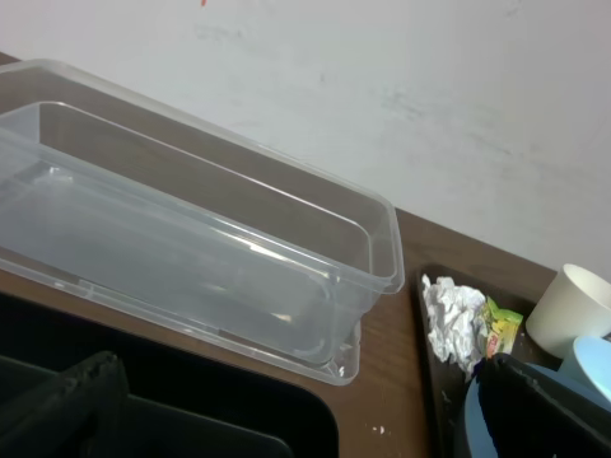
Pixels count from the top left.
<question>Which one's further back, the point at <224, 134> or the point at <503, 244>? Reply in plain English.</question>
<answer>The point at <503, 244> is further.</answer>
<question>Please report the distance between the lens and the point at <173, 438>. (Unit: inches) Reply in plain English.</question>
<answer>Somewhere near 9.0 in.</answer>
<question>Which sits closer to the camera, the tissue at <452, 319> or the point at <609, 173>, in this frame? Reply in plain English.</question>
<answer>The tissue at <452, 319> is nearer the lens.</answer>
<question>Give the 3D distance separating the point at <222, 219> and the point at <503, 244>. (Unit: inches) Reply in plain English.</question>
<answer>About 21.6 in apart.</answer>
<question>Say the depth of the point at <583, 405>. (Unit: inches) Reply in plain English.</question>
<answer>Somewhere near 2.7 in.</answer>
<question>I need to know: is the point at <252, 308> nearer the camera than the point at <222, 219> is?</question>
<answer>no</answer>
